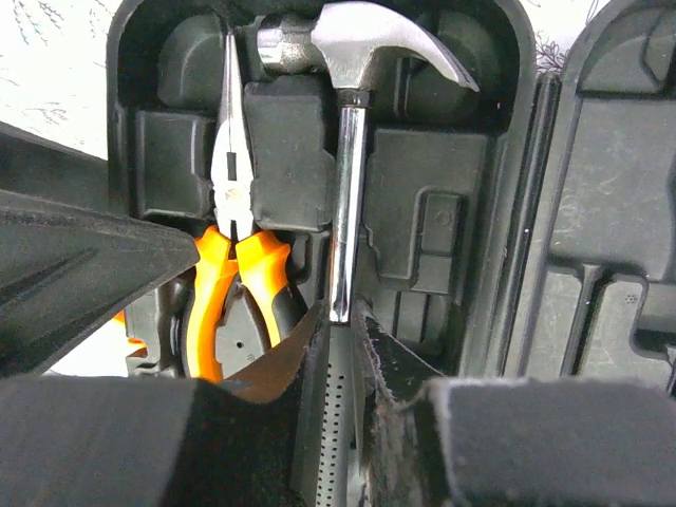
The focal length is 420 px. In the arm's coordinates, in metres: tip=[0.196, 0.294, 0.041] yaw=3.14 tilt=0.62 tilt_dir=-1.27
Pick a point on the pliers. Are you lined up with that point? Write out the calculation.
Pliers: at (261, 256)
Where the gripper would land if lowered straight down: (353, 286)
Gap right in the image ≈ -0.033 m
Gap up in the image ≈ 0.016 m
Image right, in the arm's axes = (cos(yaw), sin(yaw)) = (cos(3.14), sin(3.14)) = (-1.000, 0.002)
Image up, in the arm's axes = (-sin(yaw), cos(yaw)) = (-0.002, -1.000)
Move = gap right × image right + gap up × image up = -0.033 × (-1.000, 0.002) + 0.016 × (-0.002, -1.000) = (0.033, -0.016) m
Target = tip + move = (0.196, 0.294) + (0.033, -0.016) = (0.229, 0.278) m
Distance to move = √(0.033² + (-0.016)²) = 0.037 m
Lined up (within 0.02 m)? 0.037 ≥ 0.02, so no
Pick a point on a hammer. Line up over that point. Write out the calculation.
Hammer: at (343, 42)
Where the gripper would land if lowered straight down: (353, 286)
Gap right in the image ≈ 0.002 m
Gap up in the image ≈ 0.088 m
Image right, in the arm's axes = (cos(yaw), sin(yaw)) = (cos(3.14), sin(3.14)) = (-1.000, 0.002)
Image up, in the arm's axes = (-sin(yaw), cos(yaw)) = (-0.002, -1.000)
Move = gap right × image right + gap up × image up = 0.002 × (-1.000, 0.002) + 0.088 × (-0.002, -1.000) = (-0.002, -0.088) m
Target = tip + move = (0.196, 0.294) + (-0.002, -0.088) = (0.194, 0.206) m
Distance to move = √((-0.002)² + (-0.088)²) = 0.088 m
Lined up before the move (within 0.02 m)? 0.088 ≥ 0.02, so no
